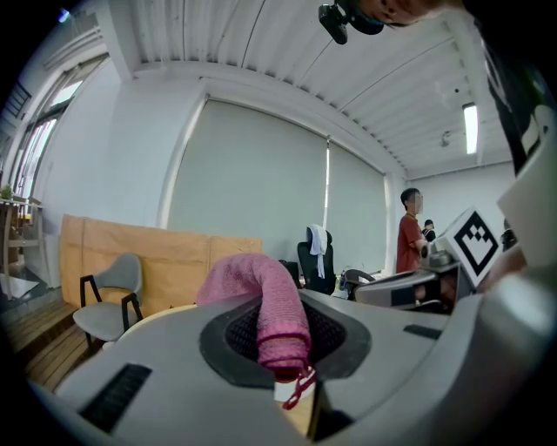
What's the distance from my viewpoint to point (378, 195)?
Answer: 225 centimetres.
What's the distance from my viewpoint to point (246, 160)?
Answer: 132 centimetres.
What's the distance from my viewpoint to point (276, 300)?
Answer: 8 centimetres.
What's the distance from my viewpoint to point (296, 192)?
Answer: 155 centimetres.
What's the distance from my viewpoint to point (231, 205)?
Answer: 125 centimetres.
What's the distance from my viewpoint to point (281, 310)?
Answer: 7 centimetres.
